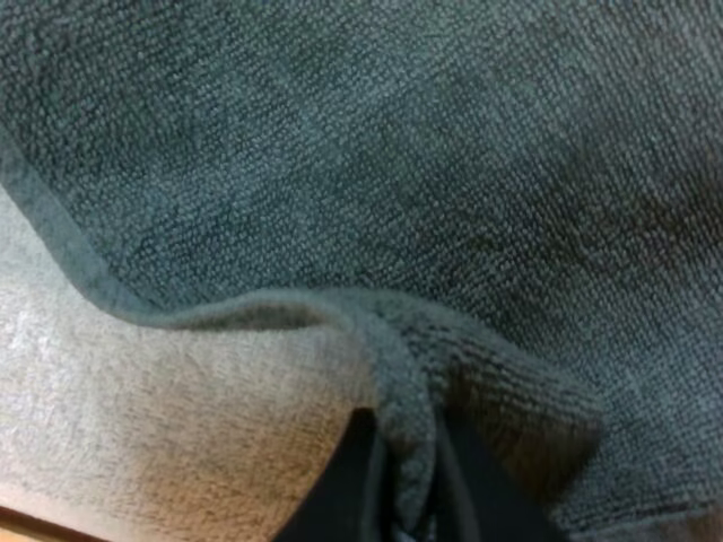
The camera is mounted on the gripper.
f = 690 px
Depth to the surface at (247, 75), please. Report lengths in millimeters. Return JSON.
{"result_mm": 151}
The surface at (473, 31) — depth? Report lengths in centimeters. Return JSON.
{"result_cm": 14.2}
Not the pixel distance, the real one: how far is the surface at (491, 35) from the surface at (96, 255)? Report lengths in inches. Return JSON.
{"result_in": 3.9}
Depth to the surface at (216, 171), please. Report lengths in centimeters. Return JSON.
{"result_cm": 15.2}
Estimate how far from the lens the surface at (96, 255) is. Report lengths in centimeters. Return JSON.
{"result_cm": 15.5}
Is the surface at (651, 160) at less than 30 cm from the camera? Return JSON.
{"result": true}
